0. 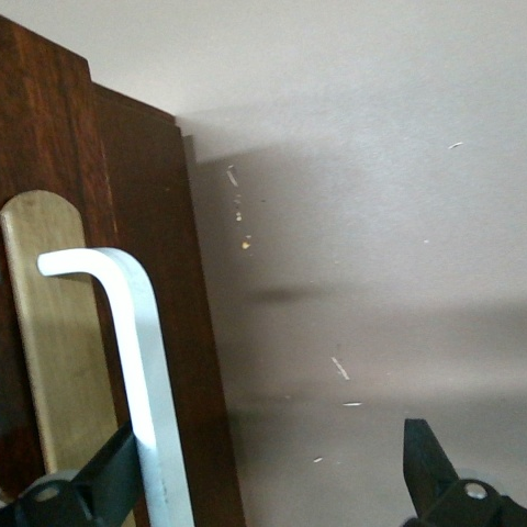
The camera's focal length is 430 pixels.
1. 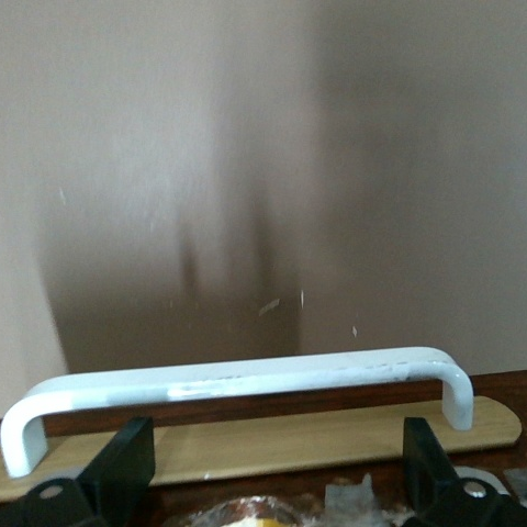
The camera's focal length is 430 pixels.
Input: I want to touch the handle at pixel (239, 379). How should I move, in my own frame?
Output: 13 mm left, 24 mm up, 12 mm back.
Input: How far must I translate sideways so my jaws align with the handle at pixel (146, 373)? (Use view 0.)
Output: 39 mm left.
